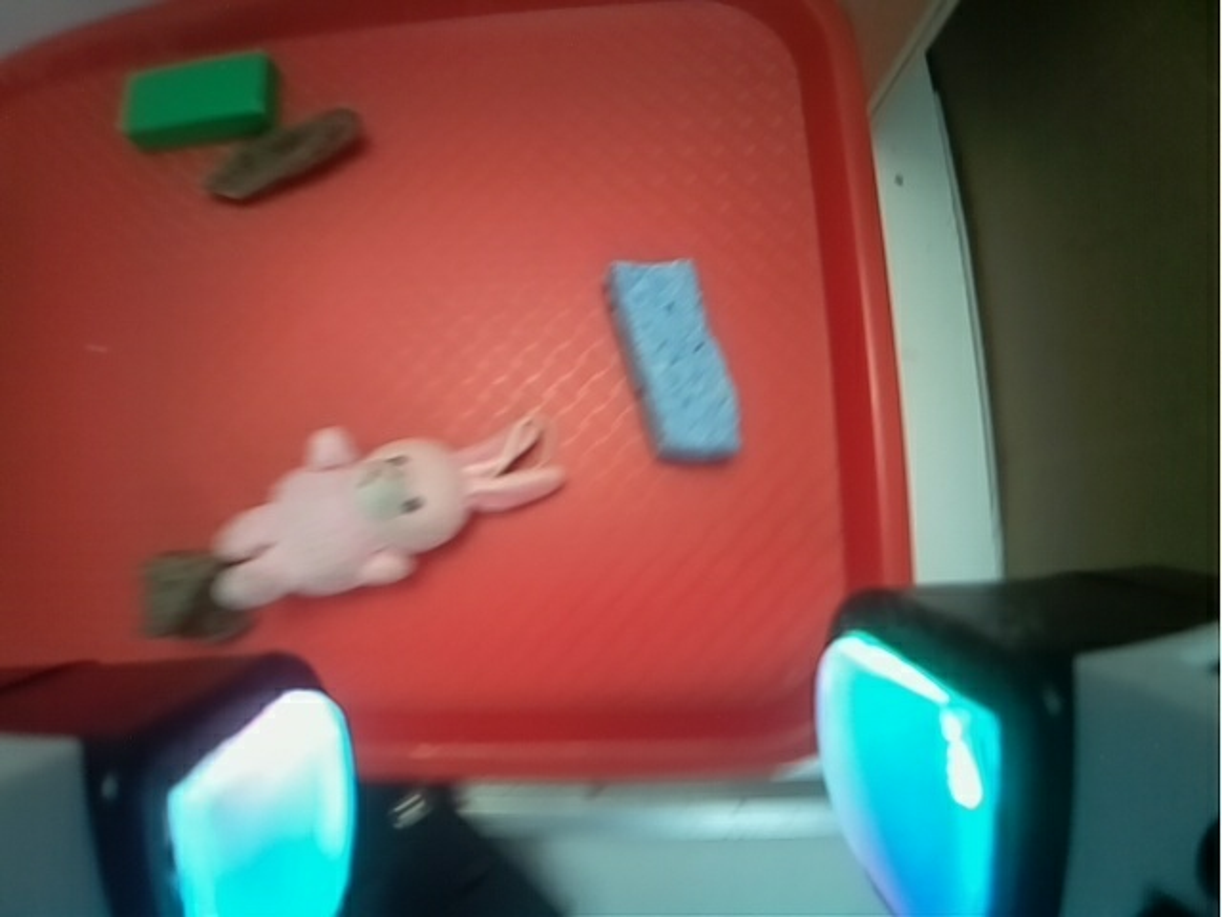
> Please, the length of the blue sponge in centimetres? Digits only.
6.5
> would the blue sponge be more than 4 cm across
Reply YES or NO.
NO
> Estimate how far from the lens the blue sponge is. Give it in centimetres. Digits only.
19.6
